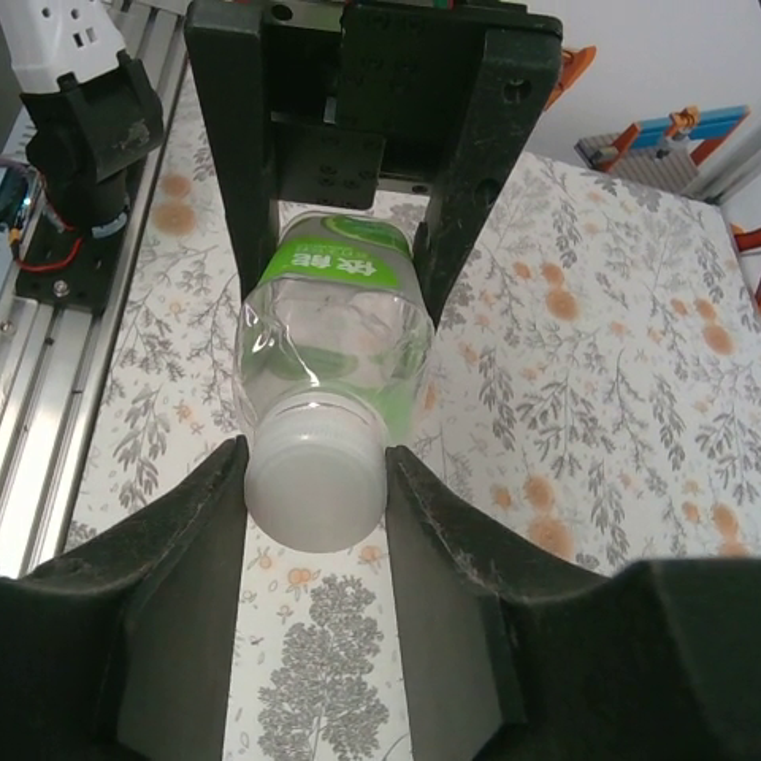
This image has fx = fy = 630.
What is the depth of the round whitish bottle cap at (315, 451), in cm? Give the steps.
Physical span ≈ 3.6 cm
Endpoints: (315, 393), (315, 550)
Apparent span = 550 - 393 = 157 px
Depth = focal length × physical span / apparent span = 630 × 3.6 / 157 = 14.4 cm
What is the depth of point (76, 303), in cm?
49.7
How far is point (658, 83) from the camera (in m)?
0.755
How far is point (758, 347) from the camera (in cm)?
71.9
